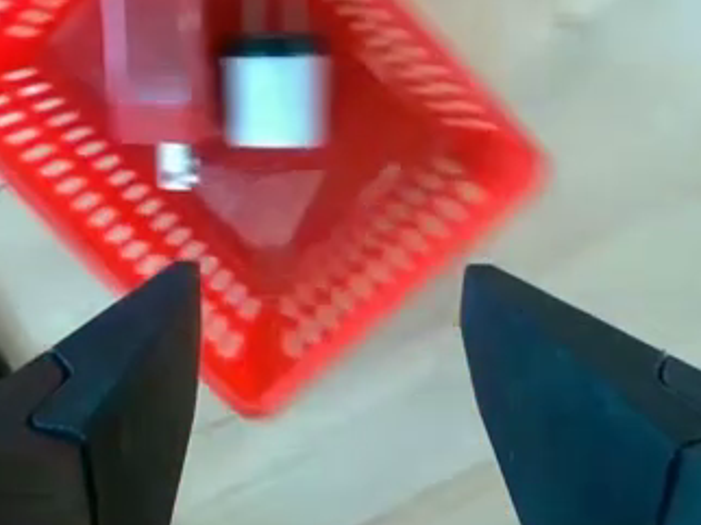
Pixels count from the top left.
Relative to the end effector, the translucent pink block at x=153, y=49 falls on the left.
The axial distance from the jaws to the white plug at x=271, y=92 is eleven centimetres.
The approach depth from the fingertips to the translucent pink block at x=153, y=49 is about ten centimetres.
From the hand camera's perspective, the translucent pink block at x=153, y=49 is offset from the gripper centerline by two centimetres up.
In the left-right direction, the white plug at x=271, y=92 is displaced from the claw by one centimetre left.
